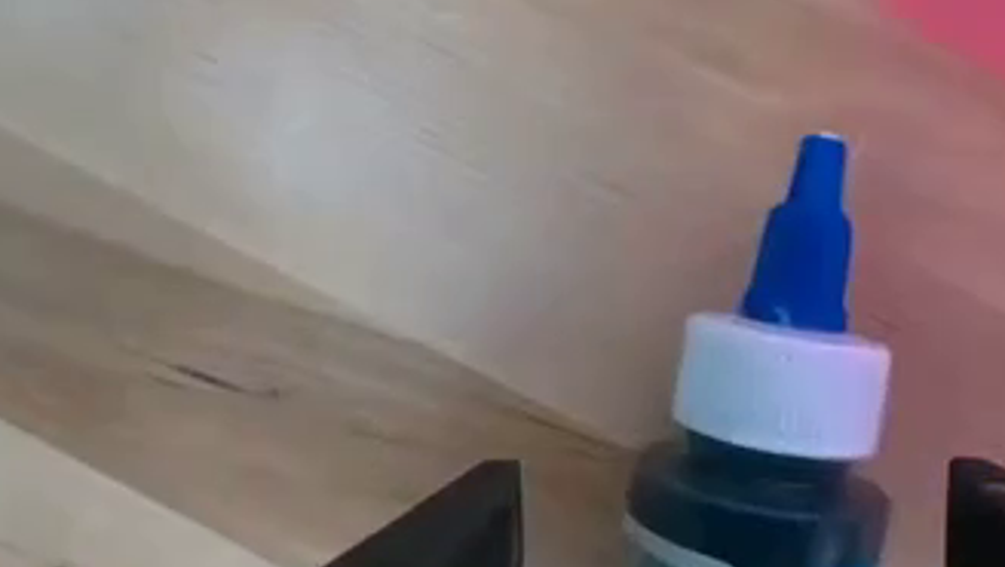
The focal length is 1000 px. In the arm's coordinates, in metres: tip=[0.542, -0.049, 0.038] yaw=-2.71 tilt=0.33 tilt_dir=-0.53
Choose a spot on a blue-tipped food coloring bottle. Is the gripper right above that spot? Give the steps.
Blue-tipped food coloring bottle: pixel (755, 544)
Going straight down, the gripper lands at: (758, 465)
Gap right in the picture ≈ 0.000 m
Gap up in the picture ≈ -0.009 m
Picture right, in the arm's axes = (cos(yaw), sin(yaw)) = (cos(-2.71), sin(-2.71)) = (-0.908, -0.418)
Picture up, in the arm's axes = (-sin(yaw), cos(yaw)) = (0.418, -0.908)
Move = gap right · picture right + gap up · picture up = 0.000 · (-0.908, -0.418) + (-0.009) · (0.418, -0.908) = (-0.004, 0.008) m
Goal = tip + move = (0.542, -0.049) + (-0.004, 0.008) = (0.538, -0.041) m
Distance to move = √((-0.004)² + 0.008²) = 0.009 m
Lined up (within 0.02 m)? 0.009 < 0.02, so yes
